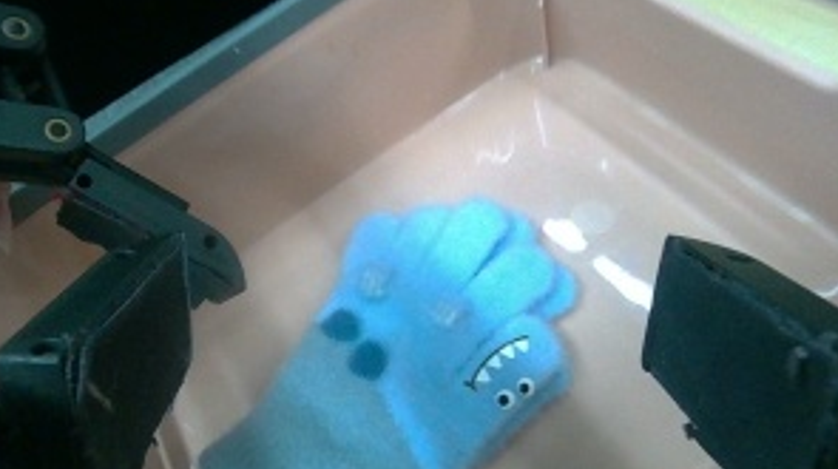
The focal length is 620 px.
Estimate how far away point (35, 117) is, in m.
0.118
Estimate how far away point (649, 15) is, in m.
0.218
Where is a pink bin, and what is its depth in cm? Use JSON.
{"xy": [549, 86], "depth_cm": 26.8}
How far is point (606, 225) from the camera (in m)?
0.227
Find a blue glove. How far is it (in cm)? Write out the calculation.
Pixel: (416, 373)
Opposite edges: (322, 312), (479, 465)
Size in the image = sqrt((479 - 322)^2 + (465 - 312)^2) = 219 px
Real size ≈ 7.1 cm
Distance = focal length * real size / size in the image = 620 * 7.1 / 219 = 20.1 cm
